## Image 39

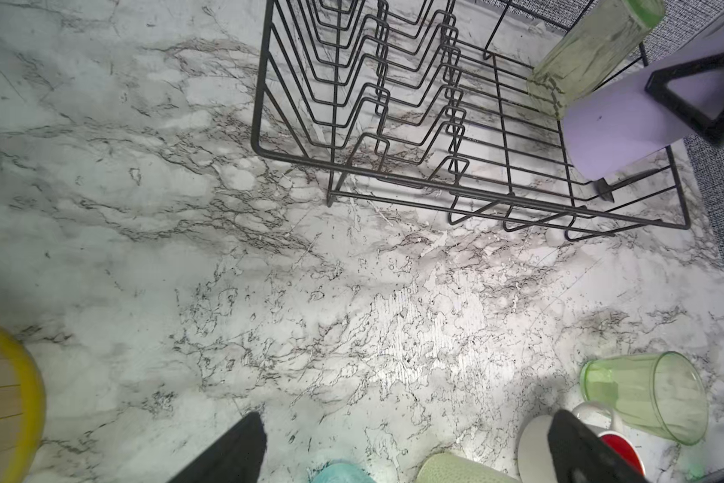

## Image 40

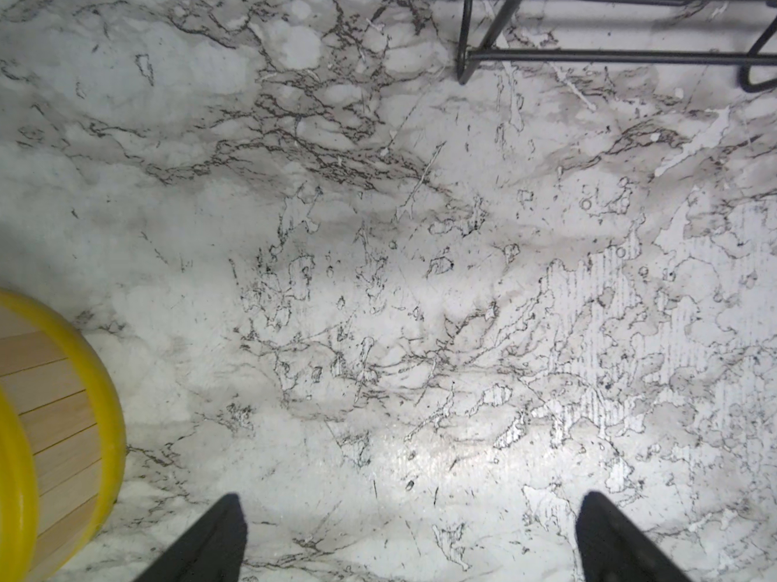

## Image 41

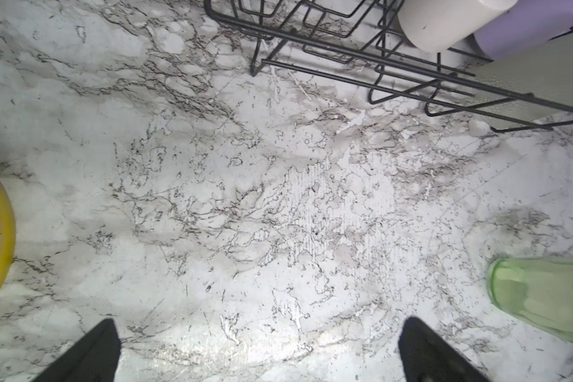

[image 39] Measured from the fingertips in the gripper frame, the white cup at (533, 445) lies 13.7 cm right, 20.6 cm down and 12.5 cm forward.
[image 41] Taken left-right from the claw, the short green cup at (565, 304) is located 29.2 cm right.
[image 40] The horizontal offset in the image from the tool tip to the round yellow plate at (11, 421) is 17.0 cm left.
